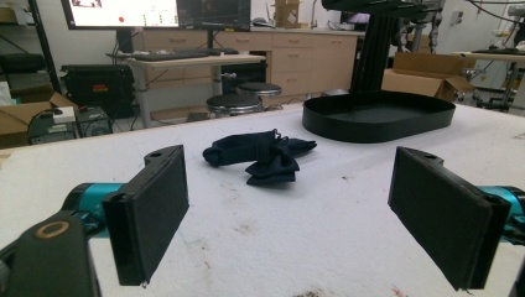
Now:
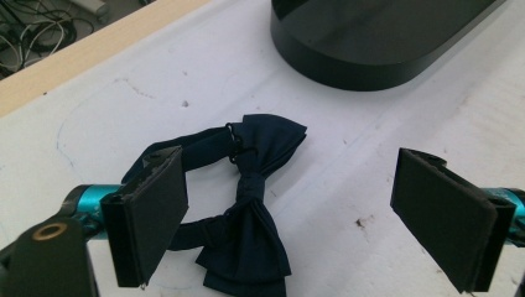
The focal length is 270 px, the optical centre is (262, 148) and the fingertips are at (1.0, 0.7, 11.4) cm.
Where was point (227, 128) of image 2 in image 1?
[273, 131]
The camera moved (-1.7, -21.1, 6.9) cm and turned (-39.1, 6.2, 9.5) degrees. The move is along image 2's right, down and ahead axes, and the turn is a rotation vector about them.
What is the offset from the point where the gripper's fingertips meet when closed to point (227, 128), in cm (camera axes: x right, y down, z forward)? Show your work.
Same point in image 1: (273, 131)
Lens distortion: small
With the camera's turn undone = (273, 131) rotated by (39.1, -6.2, -9.5) degrees = (217, -100)
Shift in y = -100 - 128 = -228 px
Pixels from centre = -100 - 148 = -248 px
Depth = (focal length × move down - pixels from centre × move ahead) / shift = (270 × (-21.1) - (-248) × 6.9) / (-228) = (-5697 - (-1711.2)) / (-228) = -3985.8 / (-228) = 17.5 cm
Right of the camera = (x - centre x) × depth / focal length = (227 - 262) × 17.5 / 270 = -2.3 cm
Down from the camera = (y - centre y) × depth / focal length = (128 - 148) × 17.5 / 270 = -1.3 cm
From the fingertips = (right, down, depth) - fingertips = (-2.3, -1.3, 17.5) - (1.0, 0.7, 11.4) = (-3.3, -2.0, 6.1) cm
Between the fingers? no
